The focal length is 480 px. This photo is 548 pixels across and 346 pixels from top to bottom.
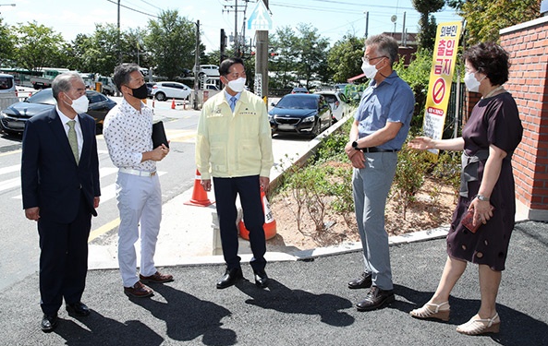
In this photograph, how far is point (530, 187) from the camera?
18.5 feet

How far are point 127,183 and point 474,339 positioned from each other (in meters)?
2.89

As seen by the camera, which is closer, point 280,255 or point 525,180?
point 280,255

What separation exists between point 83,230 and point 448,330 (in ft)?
9.27

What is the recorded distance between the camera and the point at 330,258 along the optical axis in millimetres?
4768

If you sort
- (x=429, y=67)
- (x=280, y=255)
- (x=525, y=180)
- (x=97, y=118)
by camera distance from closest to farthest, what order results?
(x=280, y=255)
(x=525, y=180)
(x=429, y=67)
(x=97, y=118)

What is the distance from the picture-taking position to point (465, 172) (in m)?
3.37

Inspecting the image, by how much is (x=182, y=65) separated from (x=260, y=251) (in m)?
65.1

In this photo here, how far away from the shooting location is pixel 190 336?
3390 millimetres

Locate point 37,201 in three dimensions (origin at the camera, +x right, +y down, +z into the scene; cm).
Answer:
(-172, 21, 347)

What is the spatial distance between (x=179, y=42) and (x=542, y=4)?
6298cm

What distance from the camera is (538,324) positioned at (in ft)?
11.3

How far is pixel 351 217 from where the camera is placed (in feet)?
19.2

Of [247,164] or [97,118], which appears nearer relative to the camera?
[247,164]

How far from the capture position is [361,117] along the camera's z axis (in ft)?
12.9

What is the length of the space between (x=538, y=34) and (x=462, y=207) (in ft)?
11.3

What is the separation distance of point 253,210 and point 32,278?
2193 millimetres

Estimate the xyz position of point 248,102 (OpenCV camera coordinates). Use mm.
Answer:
(-229, -621, 4212)

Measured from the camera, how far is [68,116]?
3.60 meters

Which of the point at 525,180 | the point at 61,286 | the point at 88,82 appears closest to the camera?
the point at 61,286

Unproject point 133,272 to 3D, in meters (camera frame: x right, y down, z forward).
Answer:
(-1.19, 0.85, 4.04)

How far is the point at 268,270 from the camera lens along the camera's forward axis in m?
4.54

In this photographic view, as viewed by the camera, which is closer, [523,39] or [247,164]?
[247,164]
